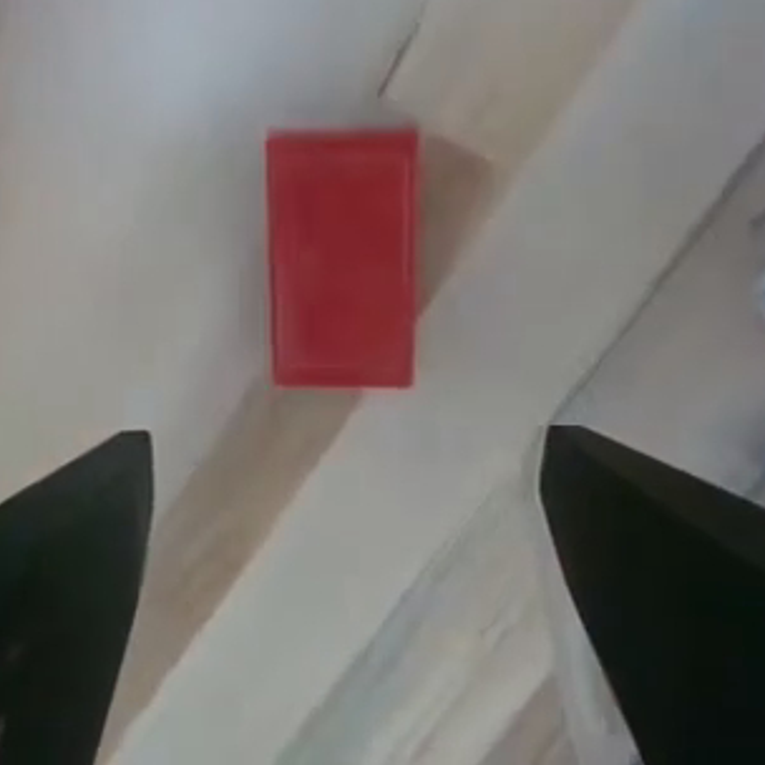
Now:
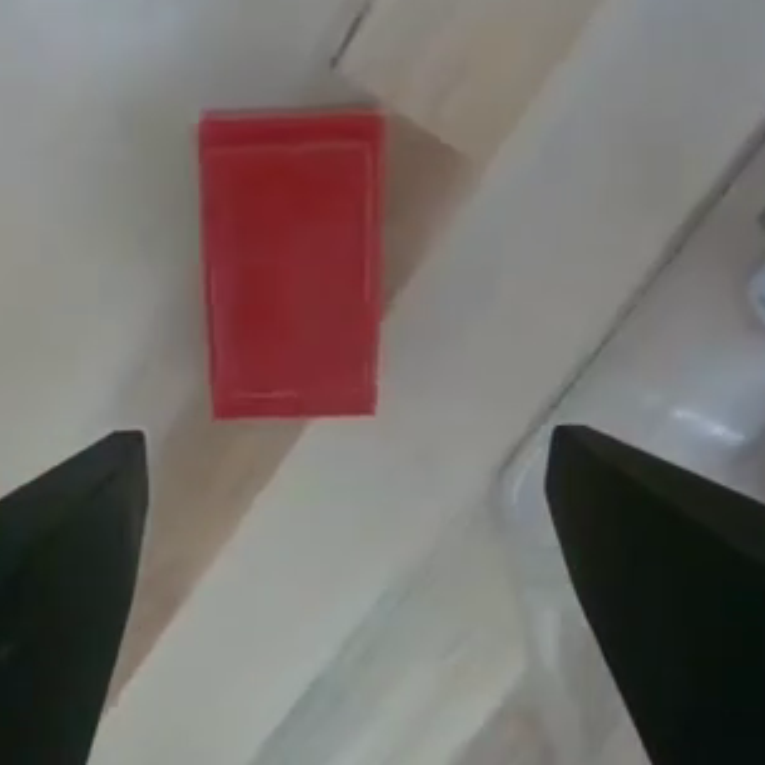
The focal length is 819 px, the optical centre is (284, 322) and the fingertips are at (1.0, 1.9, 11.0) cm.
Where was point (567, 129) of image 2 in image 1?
[583, 144]
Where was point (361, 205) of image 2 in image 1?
[399, 210]
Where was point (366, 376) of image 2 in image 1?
[406, 350]
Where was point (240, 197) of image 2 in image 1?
[300, 200]
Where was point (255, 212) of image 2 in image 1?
[311, 211]
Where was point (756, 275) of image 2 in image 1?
[761, 276]
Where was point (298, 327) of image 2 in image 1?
[348, 307]
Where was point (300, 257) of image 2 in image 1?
[349, 249]
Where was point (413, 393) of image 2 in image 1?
[451, 372]
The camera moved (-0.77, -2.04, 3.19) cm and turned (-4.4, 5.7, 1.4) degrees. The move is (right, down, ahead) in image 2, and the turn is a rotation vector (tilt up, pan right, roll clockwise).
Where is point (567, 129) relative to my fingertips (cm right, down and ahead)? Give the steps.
Match in image 1: (583, 144)
Lens distortion: small
With the camera's turn undone = (583, 144) rotated by (4.4, -5.7, -1.4) degrees = (493, 77)
Shift in x = 493 - 567 = -74 px
Pixels from centre = 493 - 284 = 209 px
Depth = (focal length * move right - pixels from centre * move ahead) / shift = (819 * (-0.77) - 209 * 3.19) / (-74) = (-630.63 - 666.71) / (-74) = -1297.34 / (-74) = 17.5 cm
Right of the camera = (x - centre x) * depth / focal length = (567 - 284) * 17.5 / 819 = 6.0 cm
Down from the camera = (y - centre y) * depth / focal length = (129 - 322) * 17.5 / 819 = -4.1 cm
From the fingertips = (right, down, depth) - fingertips = (6.0, -4.1, 17.5) - (1.0, 1.9, 11.0) = (5.0, -6.0, 6.5) cm
Would the fingertips close on that exact spot? no
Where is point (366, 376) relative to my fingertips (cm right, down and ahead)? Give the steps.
Match in image 1: (406, 350)
Lens distortion: small
With the camera's turn undone = (406, 350) rotated by (4.4, -5.7, -1.4) degrees = (324, 285)
Shift in y = 285 - 376 = -91 px
Pixels from centre = 285 - 322 = -37 px
Depth = (focal length * move down - pixels from centre * move ahead) / shift = (819 * (-2.04) - (-37) * 3.19) / (-91) = (-1670.76 - (-118.03)) / (-91) = -1552.73 / (-91) = 17.1 cm
Right of the camera = (x - centre x) * depth / focal length = (366 - 284) * 17.1 / 819 = 1.7 cm
Down from the camera = (y - centre y) * depth / focal length = (376 - 322) * 17.1 / 819 = 1.1 cm
From the fingertips = (right, down, depth) - fingertips = (1.7, 1.1, 17.1) - (1.0, 1.9, 11.0) = (0.7, -0.8, 6.1) cm
Would the fingertips close on that exact spot? no
